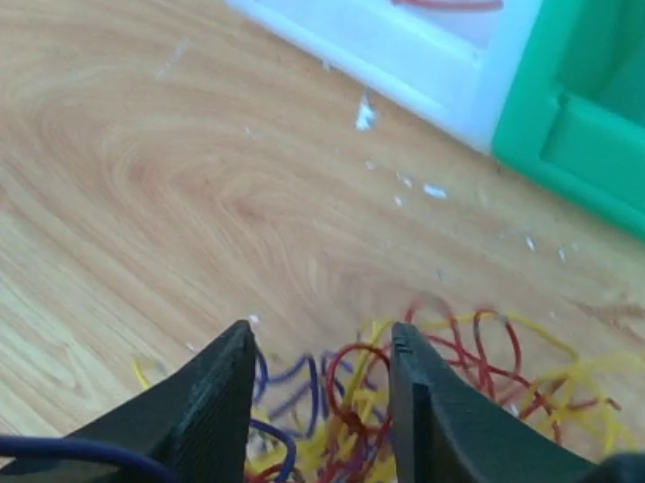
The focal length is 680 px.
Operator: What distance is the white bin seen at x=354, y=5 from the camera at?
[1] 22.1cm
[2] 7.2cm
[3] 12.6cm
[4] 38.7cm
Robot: 1
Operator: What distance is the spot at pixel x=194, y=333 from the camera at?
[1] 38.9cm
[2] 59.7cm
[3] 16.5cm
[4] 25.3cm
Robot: 4
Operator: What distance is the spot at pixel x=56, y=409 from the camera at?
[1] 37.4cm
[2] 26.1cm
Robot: 2
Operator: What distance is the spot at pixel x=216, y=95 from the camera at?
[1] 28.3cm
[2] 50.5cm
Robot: 1
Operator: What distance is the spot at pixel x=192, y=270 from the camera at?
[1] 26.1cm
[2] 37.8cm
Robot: 1
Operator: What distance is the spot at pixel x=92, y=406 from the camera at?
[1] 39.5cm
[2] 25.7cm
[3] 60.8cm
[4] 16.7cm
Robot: 2
